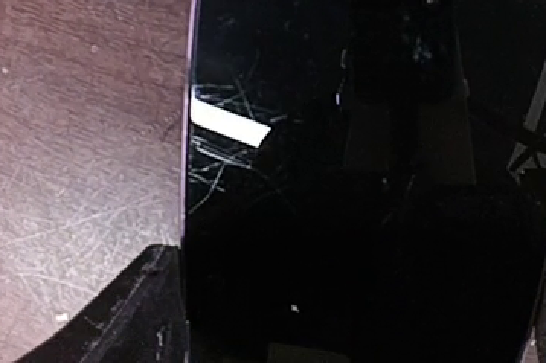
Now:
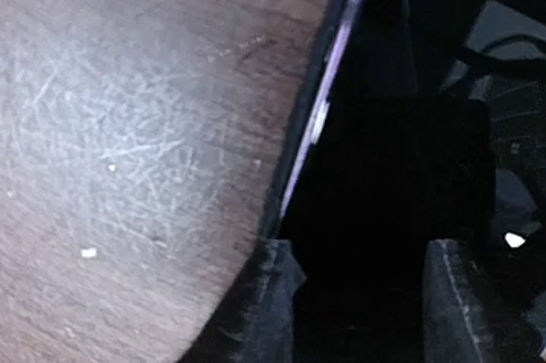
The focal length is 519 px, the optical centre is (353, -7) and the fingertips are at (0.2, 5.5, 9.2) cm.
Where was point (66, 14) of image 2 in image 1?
[29, 108]
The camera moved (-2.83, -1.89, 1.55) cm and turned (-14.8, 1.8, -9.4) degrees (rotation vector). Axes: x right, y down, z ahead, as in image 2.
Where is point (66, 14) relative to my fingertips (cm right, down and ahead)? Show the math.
Same point in image 1: (29, 108)
Lens distortion: too large to triangulate
Depth by eye ≈ 9.9 cm
Right of the camera ≈ -6.1 cm
Down from the camera ≈ 0.4 cm
Offset = (right, down, depth) − fingertips = (-6.1, 0.4, 9.9) − (0.2, 5.5, 9.2) = (-6.3, -5.1, 0.7) cm
Would the fingertips close on that exact spot? no
